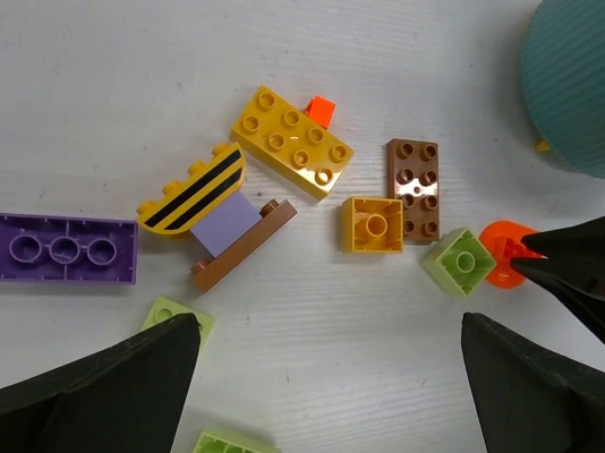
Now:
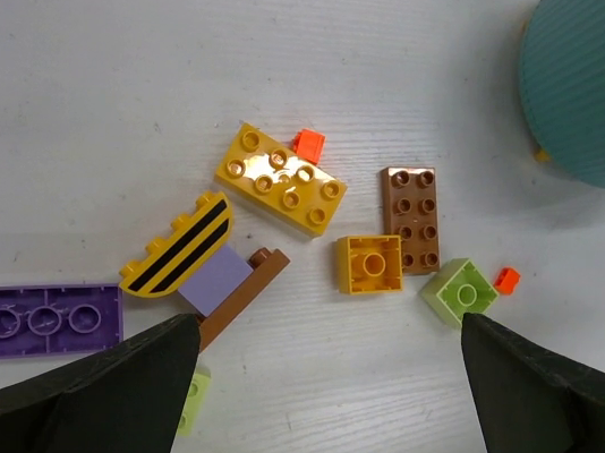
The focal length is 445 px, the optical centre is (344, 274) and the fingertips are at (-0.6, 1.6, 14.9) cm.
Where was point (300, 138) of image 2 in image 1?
[312, 104]
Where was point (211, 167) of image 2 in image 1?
[228, 126]
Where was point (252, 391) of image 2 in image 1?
[253, 341]
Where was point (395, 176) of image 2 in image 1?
[400, 147]
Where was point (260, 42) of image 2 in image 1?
[279, 17]
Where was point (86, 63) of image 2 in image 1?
[119, 24]
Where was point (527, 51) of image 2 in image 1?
[529, 45]
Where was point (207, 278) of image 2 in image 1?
[219, 221]
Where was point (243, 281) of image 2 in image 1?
[251, 227]
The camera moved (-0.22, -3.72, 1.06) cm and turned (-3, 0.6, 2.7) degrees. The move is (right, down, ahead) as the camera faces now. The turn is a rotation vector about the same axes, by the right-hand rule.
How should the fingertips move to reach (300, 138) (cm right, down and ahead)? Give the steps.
In image 1: (312, 104)
Lens distortion: small
Corrected for the turn = (312, 104) rotated by (3, -0.6, -2.7) degrees = (298, 78)
Shift in y = 78 - 138 = -60 px
Pixels from centre = 78 - 274 = -196 px
Depth = (focal length · move down - pixels from centre · move ahead) / shift = (445 · (-3.72) - (-196) · 1.06) / (-60) = (-1655.4 - (-207.76)) / (-60) = -1447.64 / (-60) = 24.1 cm
Right of the camera = (x - centre x) · depth / focal length = (300 - 344) · 24.1 / 445 = -2.4 cm
Down from the camera = (y - centre y) · depth / focal length = (138 - 274) · 24.1 / 445 = -7.4 cm
Offset = (right, down, depth) - fingertips = (-2.4, -7.4, 24.1) - (-0.6, 1.6, 14.9) = (-1.8, -9.0, 9.2) cm
Between the fingers? no
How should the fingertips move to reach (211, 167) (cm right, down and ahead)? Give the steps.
In image 1: (228, 126)
Lens distortion: small
Corrected for the turn = (228, 126) rotated by (3, -0.6, -2.7) degrees = (213, 105)
Shift in y = 105 - 167 = -62 px
Pixels from centre = 105 - 274 = -169 px
Depth = (focal length · move down - pixels from centre · move ahead) / shift = (445 · (-3.72) - (-169) · 1.06) / (-62) = (-1655.4 - (-179.14)) / (-62) = -1476.26 / (-62) = 23.8 cm
Right of the camera = (x - centre x) · depth / focal length = (211 - 344) · 23.8 / 445 = -7.1 cm
Down from the camera = (y - centre y) · depth / focal length = (167 - 274) · 23.8 / 445 = -5.7 cm
Offset = (right, down, depth) - fingertips = (-7.1, -5.7, 23.8) - (-0.6, 1.6, 14.9) = (-6.5, -7.3, 8.9) cm
Between the fingers? no
